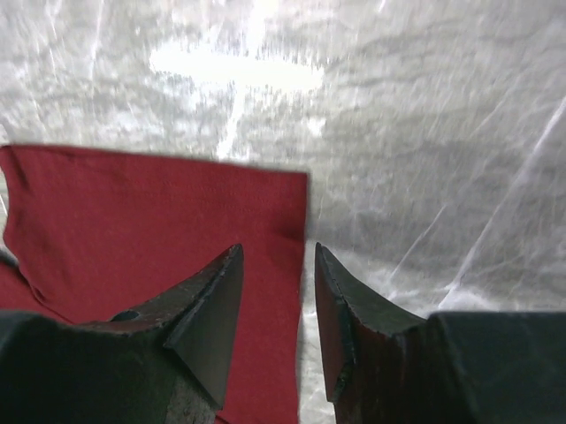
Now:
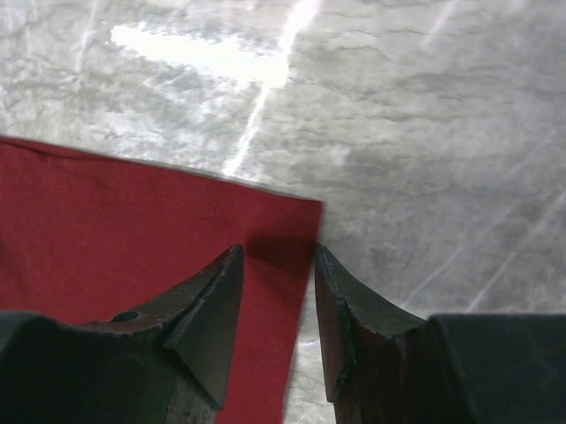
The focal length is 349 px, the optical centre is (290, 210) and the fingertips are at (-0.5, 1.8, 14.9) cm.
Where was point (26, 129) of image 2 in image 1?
[57, 135]
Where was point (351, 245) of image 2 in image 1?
[339, 212]
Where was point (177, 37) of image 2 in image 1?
[166, 37]
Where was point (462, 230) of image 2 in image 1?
[443, 186]
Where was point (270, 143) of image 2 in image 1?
[254, 122]
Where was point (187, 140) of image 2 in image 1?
[184, 129]
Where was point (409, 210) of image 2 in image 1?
[389, 172]
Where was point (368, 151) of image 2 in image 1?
[342, 119]
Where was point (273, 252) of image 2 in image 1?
[270, 225]
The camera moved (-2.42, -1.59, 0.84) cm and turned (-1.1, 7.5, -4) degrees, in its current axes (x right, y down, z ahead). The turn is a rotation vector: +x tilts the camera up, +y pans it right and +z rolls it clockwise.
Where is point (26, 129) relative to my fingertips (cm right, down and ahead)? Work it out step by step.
Same point in image 1: (57, 135)
Lens distortion: small
With the camera's turn undone = (57, 135) rotated by (1.1, -7.5, 4) degrees = (-10, 100)
Shift in x = -10 - 26 = -36 px
Pixels from centre = -10 - 290 = -300 px
Depth = (focal length · move right - pixels from centre · move ahead) / shift = (349 · (-2.42) - (-300) · 0.84) / (-36) = (-844.58 - (-252)) / (-36) = -592.58 / (-36) = 16.5 cm
Right of the camera ≈ -12.7 cm
Down from the camera ≈ -3.9 cm
From the fingertips = (right, down, depth) - fingertips = (-12.7, -3.9, 16.5) - (-0.5, 1.8, 14.9) = (-12.2, -5.7, 1.6) cm
Between the fingers? no
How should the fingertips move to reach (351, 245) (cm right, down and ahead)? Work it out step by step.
Same point in image 1: (339, 212)
Lens distortion: small
With the camera's turn undone = (339, 212) rotated by (1.1, -7.5, 4) degrees = (293, 207)
Shift in x = 293 - 351 = -58 px
Pixels from centre = 293 - 290 = 3 px
Depth = (focal length · move right - pixels from centre · move ahead) / shift = (349 · (-2.42) - 3 · 0.84) / (-58) = (-844.58 - 2.52) / (-58) = -847.1 / (-58) = 14.6 cm
Right of the camera = (x - centre x) · depth / focal length = (351 - 290) · 14.6 / 349 = 2.6 cm
Down from the camera = (y - centre y) · depth / focal length = (245 - 210) · 14.6 / 349 = 1.5 cm
From the fingertips = (right, down, depth) - fingertips = (2.6, 1.5, 14.6) - (-0.5, 1.8, 14.9) = (3.1, -0.3, -0.3) cm
Between the fingers? maybe
